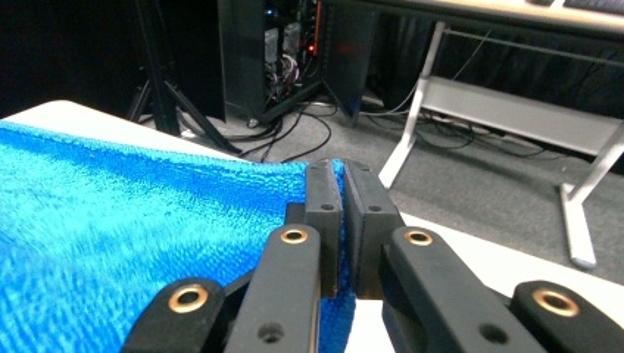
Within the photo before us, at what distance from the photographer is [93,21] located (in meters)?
1.191

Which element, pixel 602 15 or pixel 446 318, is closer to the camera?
pixel 446 318

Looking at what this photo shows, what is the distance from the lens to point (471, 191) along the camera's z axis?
4.552 feet

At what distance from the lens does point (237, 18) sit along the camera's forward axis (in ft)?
4.273

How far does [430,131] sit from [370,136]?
0.354m

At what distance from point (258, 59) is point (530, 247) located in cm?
131.5

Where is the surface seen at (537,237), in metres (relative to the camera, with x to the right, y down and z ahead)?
(0.859, 0.233, 1.204)

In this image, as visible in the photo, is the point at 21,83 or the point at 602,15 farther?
the point at 21,83

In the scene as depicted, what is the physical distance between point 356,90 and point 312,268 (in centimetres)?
145.7

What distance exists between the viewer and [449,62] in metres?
1.571

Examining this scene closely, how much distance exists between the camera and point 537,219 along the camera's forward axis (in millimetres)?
1278

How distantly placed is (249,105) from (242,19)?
0.391 m

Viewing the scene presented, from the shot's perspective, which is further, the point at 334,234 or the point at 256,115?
the point at 256,115

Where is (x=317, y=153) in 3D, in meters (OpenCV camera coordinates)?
(0.027, -0.109, 1.547)

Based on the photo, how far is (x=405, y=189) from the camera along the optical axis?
1378 mm

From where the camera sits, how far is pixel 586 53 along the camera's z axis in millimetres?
1369

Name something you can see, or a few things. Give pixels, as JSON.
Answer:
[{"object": "blue cloth", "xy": [133, 221]}]

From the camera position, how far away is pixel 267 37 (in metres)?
1.518
